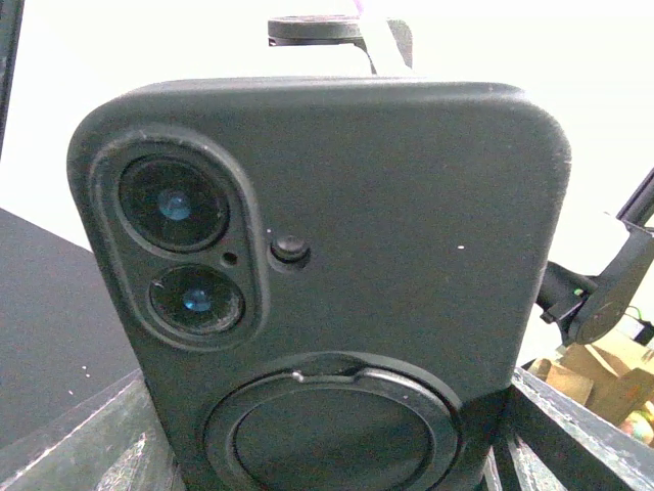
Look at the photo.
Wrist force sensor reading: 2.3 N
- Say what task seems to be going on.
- Gripping or holding a phone
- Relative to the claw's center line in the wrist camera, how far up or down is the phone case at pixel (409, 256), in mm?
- Offset is 40 mm up.
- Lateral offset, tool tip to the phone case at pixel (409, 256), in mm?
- 13 mm to the right, approximately.
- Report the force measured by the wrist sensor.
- The wrist force sensor reads 2.3 N.
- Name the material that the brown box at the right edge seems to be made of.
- Cardboard
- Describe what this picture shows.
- A black phone or phone case with two camera lenses and a round ring on its back is seen close up between gripper fingers, with a white surface, a dark area, a black arm-like part and a cardboard box behind it.
